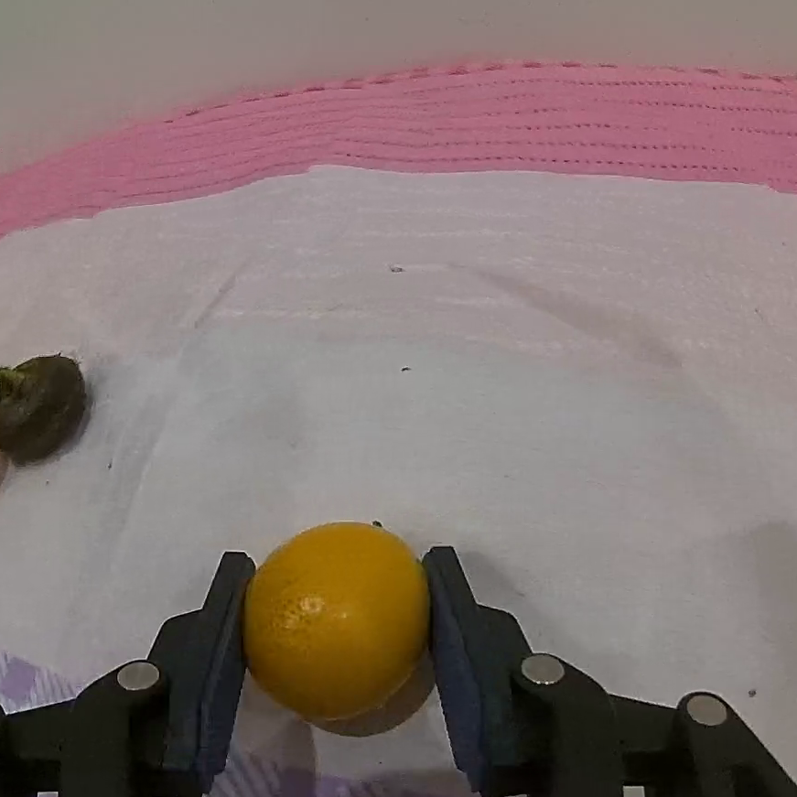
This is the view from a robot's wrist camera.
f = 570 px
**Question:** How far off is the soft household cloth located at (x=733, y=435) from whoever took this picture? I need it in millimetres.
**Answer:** about 127 millimetres

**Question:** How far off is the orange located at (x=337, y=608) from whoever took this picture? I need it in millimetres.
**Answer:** about 95 millimetres

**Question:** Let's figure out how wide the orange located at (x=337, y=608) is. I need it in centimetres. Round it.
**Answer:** about 3 centimetres

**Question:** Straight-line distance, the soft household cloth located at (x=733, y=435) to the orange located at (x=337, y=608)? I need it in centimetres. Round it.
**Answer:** about 12 centimetres

